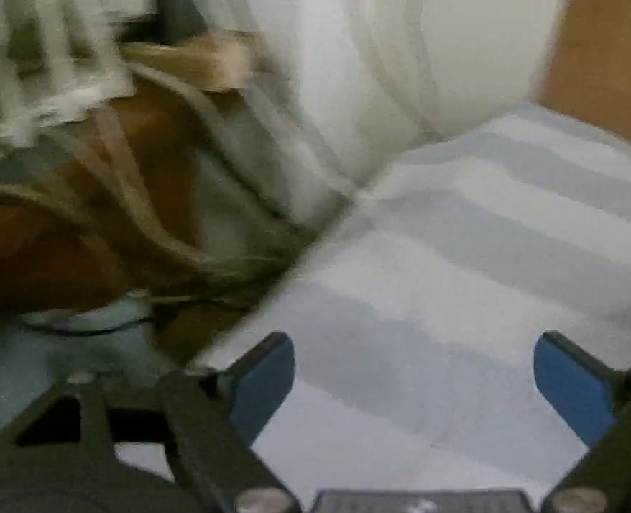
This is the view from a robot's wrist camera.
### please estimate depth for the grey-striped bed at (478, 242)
0.375 meters

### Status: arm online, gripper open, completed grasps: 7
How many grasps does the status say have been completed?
7 grasps

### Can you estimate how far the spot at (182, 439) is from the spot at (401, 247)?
0.309 meters

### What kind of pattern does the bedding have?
It has broad stripes in grey and white.

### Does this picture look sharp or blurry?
Blurry, especially in the background

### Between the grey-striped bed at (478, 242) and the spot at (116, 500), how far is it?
0.349 meters

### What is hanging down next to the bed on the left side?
Several loose cables

